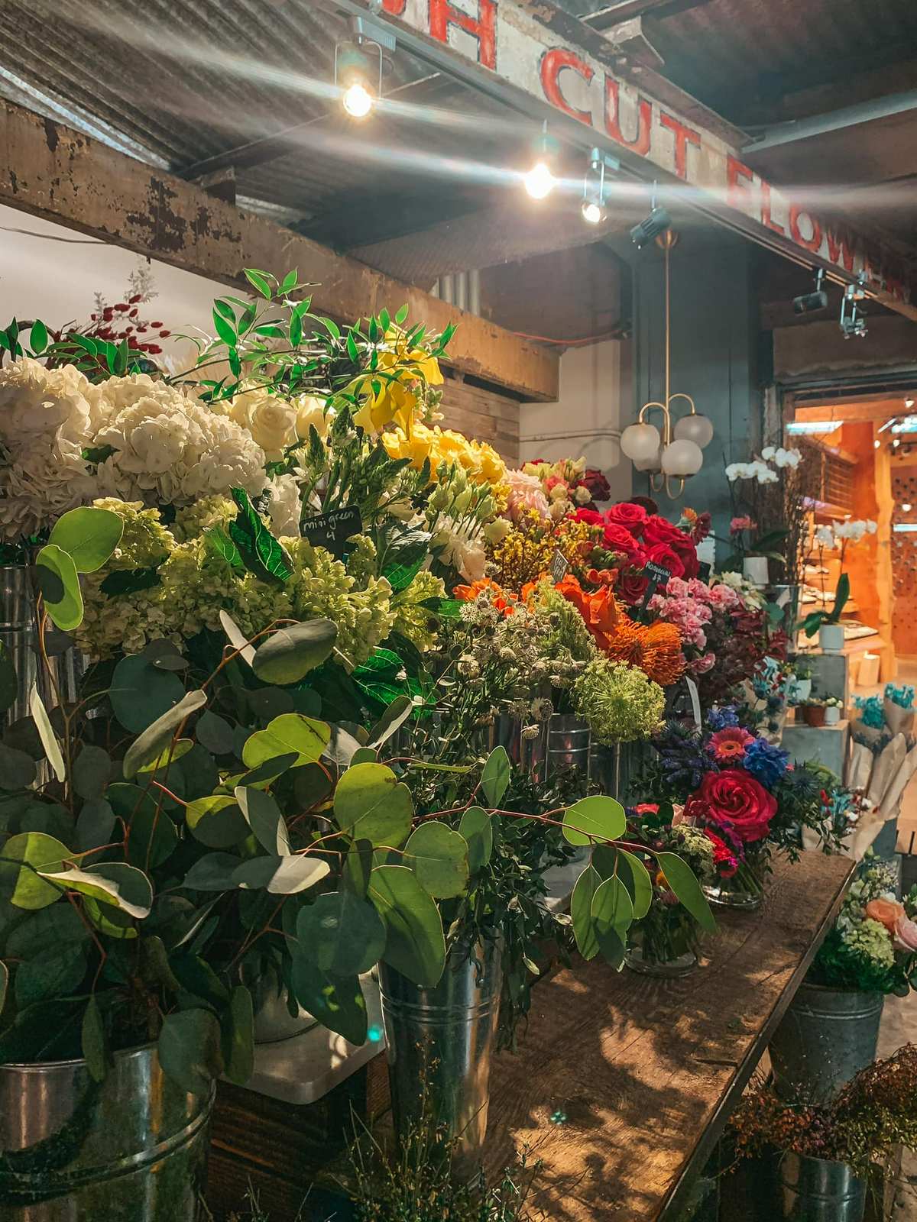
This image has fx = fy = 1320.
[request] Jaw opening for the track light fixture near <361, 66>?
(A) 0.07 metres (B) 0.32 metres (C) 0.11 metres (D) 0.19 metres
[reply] C
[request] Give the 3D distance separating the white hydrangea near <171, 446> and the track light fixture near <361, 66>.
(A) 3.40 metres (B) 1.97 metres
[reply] B
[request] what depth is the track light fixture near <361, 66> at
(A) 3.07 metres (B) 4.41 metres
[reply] A
